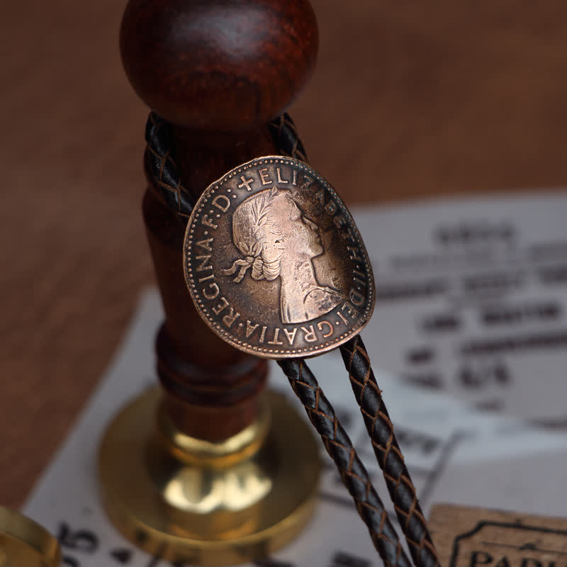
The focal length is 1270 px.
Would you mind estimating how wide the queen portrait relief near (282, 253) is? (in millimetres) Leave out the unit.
12

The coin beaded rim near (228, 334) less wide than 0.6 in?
No

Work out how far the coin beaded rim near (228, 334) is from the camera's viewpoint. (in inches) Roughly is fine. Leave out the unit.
6

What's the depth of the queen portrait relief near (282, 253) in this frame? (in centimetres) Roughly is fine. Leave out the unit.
16

